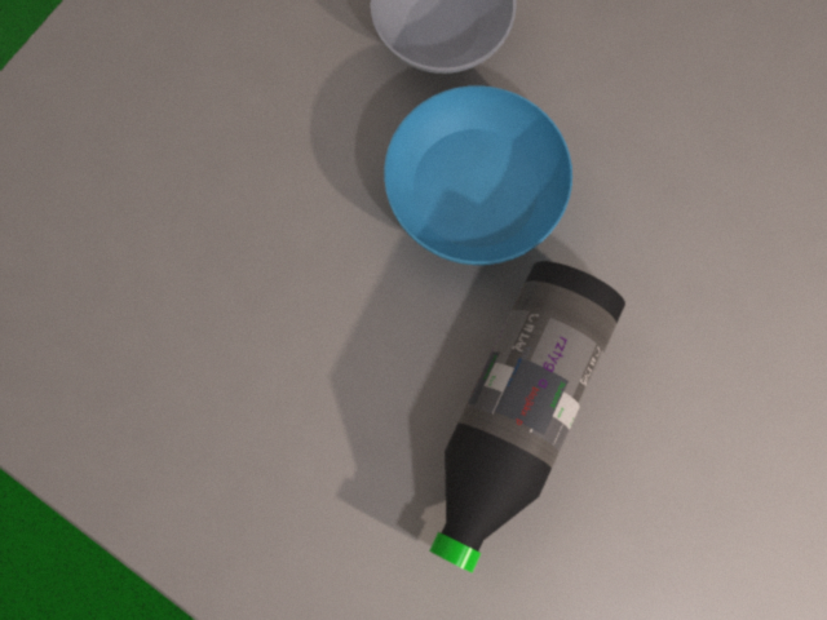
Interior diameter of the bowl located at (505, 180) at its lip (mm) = 125
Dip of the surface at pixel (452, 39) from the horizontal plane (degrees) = 0
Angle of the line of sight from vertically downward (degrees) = 13
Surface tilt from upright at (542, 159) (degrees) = 49
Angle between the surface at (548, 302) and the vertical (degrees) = 64
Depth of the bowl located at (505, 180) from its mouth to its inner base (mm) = 29
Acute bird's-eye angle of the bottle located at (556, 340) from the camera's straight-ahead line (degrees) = 26
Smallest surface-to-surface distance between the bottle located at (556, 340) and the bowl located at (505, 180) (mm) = 9
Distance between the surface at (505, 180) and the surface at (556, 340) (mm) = 141
